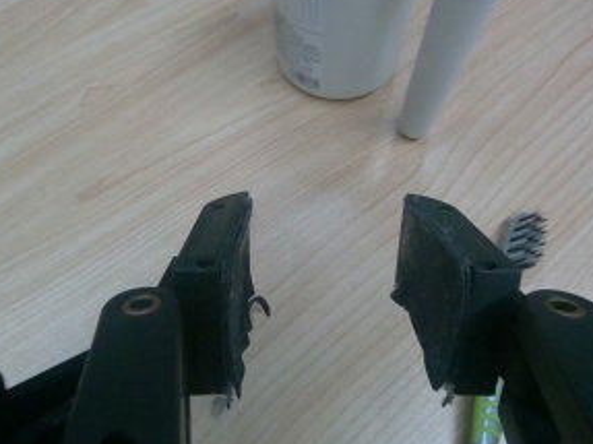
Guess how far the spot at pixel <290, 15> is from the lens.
~21.0 cm
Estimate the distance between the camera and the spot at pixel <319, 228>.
~21.9 cm
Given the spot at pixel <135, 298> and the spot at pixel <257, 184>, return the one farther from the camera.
the spot at pixel <257, 184>
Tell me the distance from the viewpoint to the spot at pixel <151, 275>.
~20.7 cm
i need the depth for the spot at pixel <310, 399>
~18.4 cm
